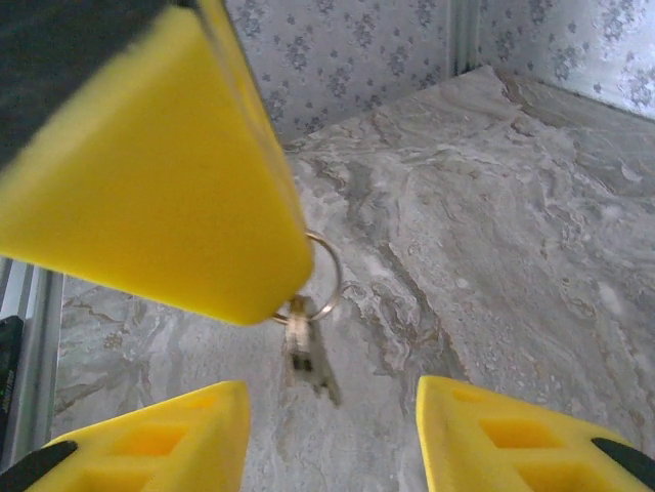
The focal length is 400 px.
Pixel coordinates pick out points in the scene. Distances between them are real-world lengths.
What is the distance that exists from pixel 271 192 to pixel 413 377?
0.281 metres

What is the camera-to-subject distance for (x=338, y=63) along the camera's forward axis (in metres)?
0.642

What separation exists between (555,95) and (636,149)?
160mm

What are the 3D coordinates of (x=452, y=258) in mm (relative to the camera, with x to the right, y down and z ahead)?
(118, 12, 380)

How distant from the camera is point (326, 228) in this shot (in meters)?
0.445

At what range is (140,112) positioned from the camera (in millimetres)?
41

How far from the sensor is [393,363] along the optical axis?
1.028 feet

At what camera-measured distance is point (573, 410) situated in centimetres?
26.5

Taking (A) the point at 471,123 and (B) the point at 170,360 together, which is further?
(A) the point at 471,123

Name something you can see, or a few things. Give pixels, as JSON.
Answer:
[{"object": "key ring", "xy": [339, 279]}]

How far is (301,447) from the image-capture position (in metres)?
0.279

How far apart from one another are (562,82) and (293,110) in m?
0.406

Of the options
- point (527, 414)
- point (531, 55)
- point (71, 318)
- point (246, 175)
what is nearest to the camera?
point (246, 175)

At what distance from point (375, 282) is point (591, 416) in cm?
19.0

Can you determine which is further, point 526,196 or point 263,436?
point 526,196

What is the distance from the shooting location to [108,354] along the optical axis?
371 millimetres

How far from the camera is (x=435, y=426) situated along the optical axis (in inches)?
3.06

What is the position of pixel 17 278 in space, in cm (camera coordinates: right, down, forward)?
(-37.8, 3.9, 48.1)
